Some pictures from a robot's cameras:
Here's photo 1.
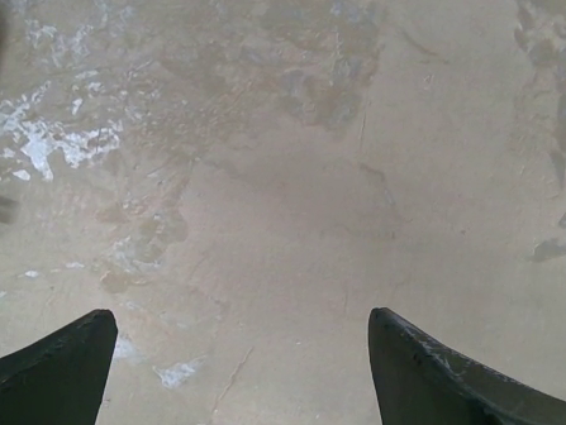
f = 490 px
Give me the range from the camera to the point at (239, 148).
Roughly 279 millimeters from the viewpoint.
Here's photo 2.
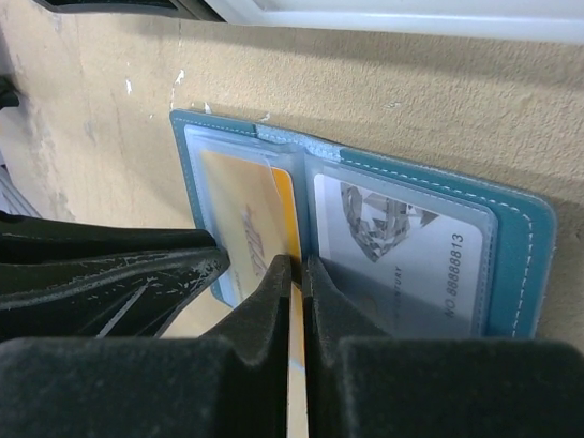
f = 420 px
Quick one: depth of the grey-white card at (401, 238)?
About 115 millimeters.
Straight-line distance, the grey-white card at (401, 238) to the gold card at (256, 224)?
Estimated: 63 millimeters.
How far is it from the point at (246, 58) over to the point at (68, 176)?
Best guess: 285 millimeters.
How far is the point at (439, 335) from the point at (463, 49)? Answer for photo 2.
About 76 millimeters.
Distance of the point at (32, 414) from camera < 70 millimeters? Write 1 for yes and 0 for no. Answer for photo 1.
0
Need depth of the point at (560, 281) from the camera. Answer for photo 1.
Looks like 323 millimeters.
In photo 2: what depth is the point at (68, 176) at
That's 369 millimeters.
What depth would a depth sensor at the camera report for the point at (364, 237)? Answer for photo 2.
Looks like 125 millimeters.
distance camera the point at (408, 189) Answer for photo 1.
It's 300 millimeters away.
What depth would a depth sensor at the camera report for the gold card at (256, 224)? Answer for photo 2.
Roughly 161 millimeters.
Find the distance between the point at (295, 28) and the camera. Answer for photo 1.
285 millimeters from the camera.
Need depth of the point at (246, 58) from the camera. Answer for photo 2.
Around 148 millimeters.
